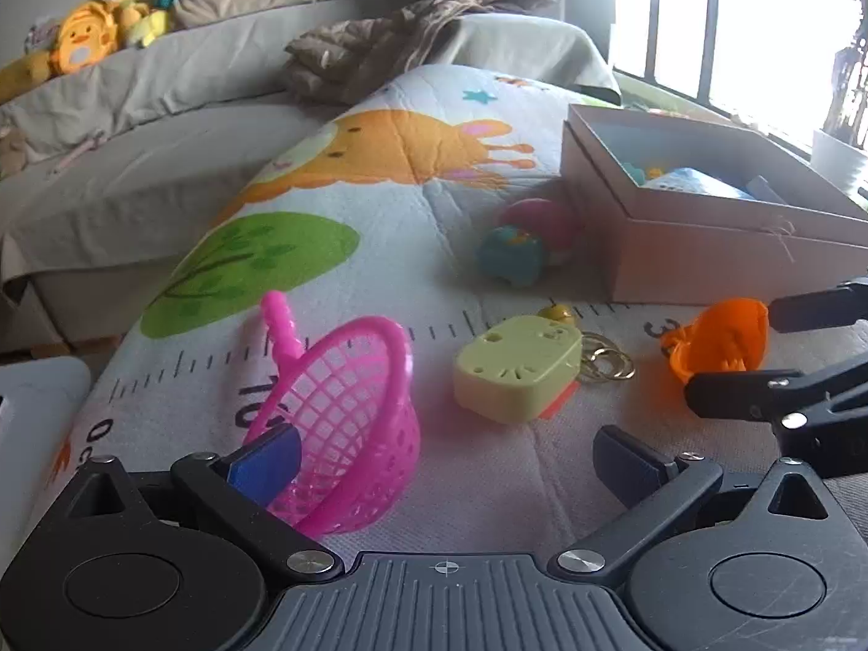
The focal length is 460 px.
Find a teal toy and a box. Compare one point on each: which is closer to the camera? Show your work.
Teal toy: pixel (510, 253), depth ≈ 24.5 cm
Box: pixel (670, 248), depth ≈ 21.6 cm
Compare the depths: 21.6 < 24.5
Closer: box
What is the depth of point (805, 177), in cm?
27.3
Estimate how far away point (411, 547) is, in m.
0.139
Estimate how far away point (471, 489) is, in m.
0.158
